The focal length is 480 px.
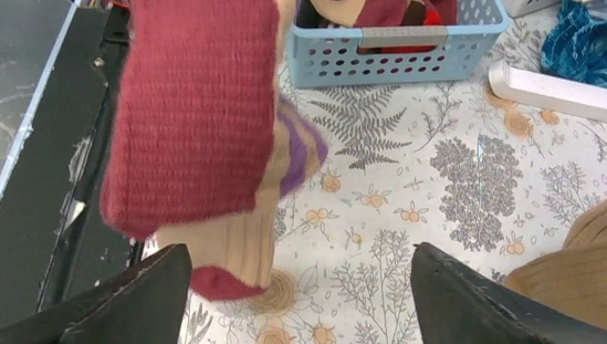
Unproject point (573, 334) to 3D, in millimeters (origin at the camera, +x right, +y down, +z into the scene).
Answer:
(44, 26, 76)

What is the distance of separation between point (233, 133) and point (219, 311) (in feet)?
0.930

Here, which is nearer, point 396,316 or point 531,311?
point 531,311

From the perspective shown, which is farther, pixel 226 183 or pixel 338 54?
pixel 338 54

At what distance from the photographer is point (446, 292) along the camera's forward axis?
0.371ft

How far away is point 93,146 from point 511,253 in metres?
0.391

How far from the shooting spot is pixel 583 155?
48.4cm

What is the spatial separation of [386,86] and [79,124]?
12.16 inches

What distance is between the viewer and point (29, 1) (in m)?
0.534

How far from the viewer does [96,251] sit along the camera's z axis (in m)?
0.391

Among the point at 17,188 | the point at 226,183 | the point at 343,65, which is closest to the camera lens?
the point at 226,183

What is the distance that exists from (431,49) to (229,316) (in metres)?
0.309

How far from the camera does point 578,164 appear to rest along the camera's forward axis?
1.568ft

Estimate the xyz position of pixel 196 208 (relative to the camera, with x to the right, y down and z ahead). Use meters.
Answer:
(-0.028, 0.010, 0.125)

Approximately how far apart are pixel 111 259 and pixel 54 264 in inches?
1.72

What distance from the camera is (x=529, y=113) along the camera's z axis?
0.508m

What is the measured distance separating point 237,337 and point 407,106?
0.940 feet

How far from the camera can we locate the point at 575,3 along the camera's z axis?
526mm

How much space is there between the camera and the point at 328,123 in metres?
0.479

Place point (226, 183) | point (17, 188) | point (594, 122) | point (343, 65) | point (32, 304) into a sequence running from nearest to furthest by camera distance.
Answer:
point (226, 183)
point (32, 304)
point (17, 188)
point (343, 65)
point (594, 122)

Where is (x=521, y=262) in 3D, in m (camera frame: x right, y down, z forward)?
(0.192, 0.080, 0.416)

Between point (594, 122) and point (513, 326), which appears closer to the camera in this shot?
point (513, 326)

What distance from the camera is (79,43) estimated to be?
1.660ft
